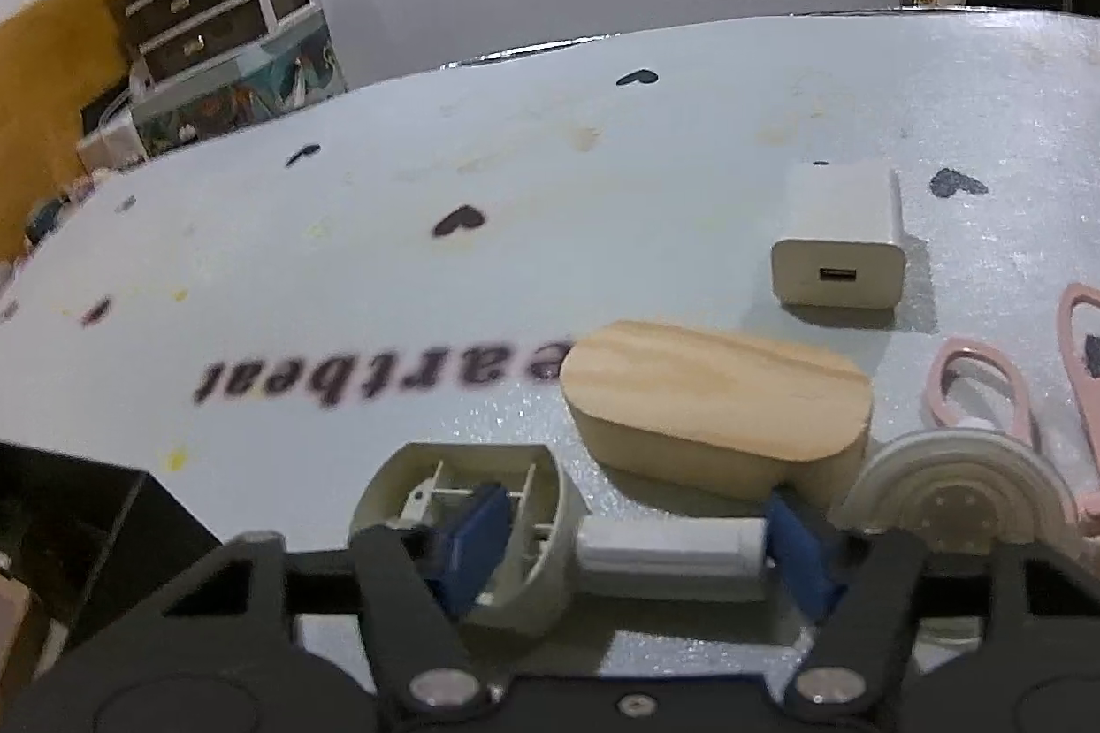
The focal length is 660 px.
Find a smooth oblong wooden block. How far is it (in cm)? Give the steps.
Position in the image: (729, 414)
Edges: (561, 385), (868, 438)
Span in pixels = √((868 − 561)² + (438 − 385)²) = 312 px
Physical span ≈ 8.4 cm
Distance from the camera = focal length × physical span ÷ span in pixels = 660 × 8.4 ÷ 312 = 17.8 cm
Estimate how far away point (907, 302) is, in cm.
21.7
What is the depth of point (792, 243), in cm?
21.0
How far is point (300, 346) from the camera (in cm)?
26.2
